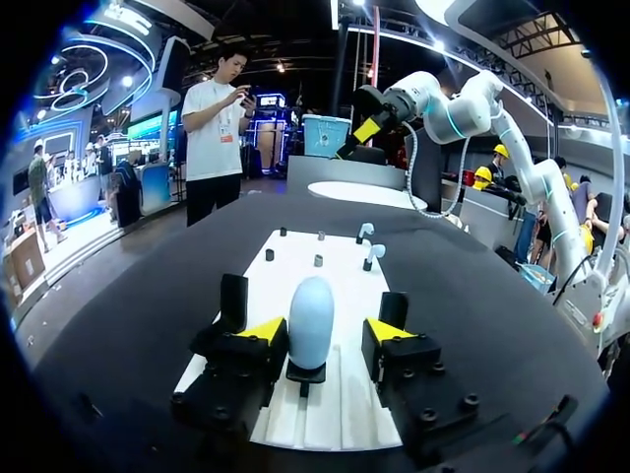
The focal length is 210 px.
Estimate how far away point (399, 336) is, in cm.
8.4
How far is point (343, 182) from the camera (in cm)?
136.7
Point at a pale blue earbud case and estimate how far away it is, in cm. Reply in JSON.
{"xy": [311, 317], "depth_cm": 9.0}
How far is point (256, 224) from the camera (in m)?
0.382
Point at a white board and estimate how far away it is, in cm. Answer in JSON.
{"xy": [340, 286], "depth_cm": 21.0}
